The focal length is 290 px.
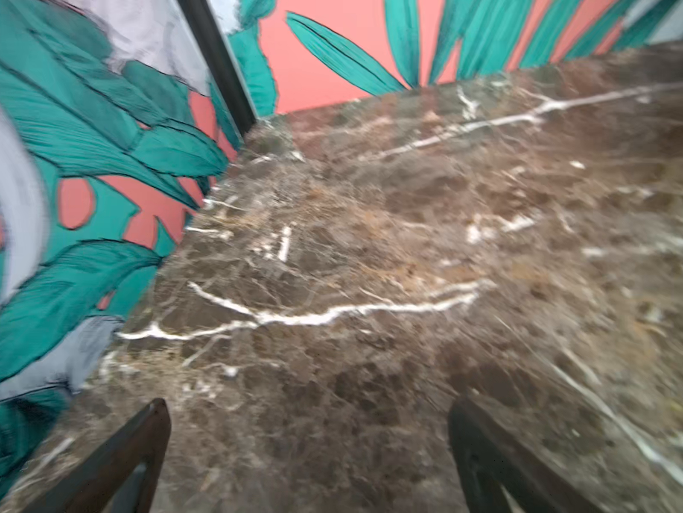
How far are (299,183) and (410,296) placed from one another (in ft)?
0.564

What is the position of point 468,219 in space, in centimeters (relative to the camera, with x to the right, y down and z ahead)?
(9.3, -2.6, 22.7)

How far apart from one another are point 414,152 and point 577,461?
237mm

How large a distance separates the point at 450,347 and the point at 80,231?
12.84 inches

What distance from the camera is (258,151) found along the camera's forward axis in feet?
1.217

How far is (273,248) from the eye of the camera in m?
0.253

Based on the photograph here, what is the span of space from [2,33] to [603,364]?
0.442 metres

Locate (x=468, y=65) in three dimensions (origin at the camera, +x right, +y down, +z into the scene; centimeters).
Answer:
(15.9, -22.7, 38.1)

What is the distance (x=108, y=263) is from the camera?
27.2cm

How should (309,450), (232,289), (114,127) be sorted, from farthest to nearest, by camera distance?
(114,127), (232,289), (309,450)

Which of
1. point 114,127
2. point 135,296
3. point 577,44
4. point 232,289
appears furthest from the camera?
point 577,44

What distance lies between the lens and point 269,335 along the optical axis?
20.0 cm

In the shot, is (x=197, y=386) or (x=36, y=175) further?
(x=36, y=175)

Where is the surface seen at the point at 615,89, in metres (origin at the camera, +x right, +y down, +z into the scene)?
(0.239, -0.138, 0.282)

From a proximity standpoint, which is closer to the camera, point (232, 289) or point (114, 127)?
point (232, 289)

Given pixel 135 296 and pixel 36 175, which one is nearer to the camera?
pixel 36 175

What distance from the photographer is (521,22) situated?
34.4 cm

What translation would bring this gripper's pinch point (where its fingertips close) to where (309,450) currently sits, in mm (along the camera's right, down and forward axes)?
(-6, 48, 60)

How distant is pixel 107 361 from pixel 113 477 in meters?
0.207

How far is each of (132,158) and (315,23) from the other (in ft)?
0.920

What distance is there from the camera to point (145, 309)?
241mm

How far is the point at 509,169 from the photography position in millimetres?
250

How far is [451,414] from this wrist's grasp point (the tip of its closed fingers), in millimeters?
49

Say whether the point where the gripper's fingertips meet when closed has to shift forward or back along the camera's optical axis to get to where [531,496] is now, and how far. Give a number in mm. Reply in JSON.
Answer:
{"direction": "back", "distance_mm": 24}

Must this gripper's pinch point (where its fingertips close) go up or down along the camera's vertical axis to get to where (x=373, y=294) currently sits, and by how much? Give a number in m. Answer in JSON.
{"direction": "up", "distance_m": 0.024}

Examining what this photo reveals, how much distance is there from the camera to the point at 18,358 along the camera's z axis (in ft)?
0.676

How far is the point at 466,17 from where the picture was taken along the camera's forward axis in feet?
1.137
